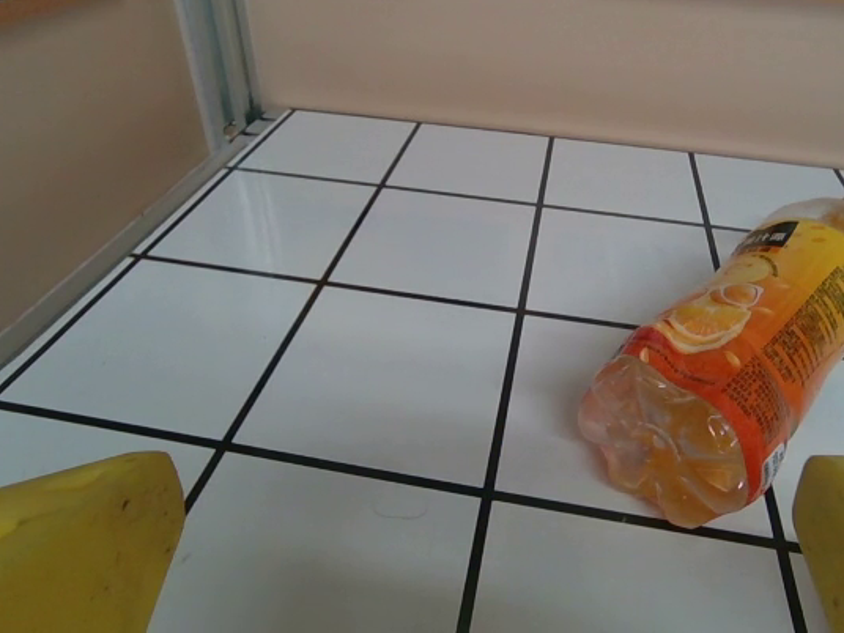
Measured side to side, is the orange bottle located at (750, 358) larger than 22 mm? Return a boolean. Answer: true
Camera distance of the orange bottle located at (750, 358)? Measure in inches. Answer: roughly 7.6 in
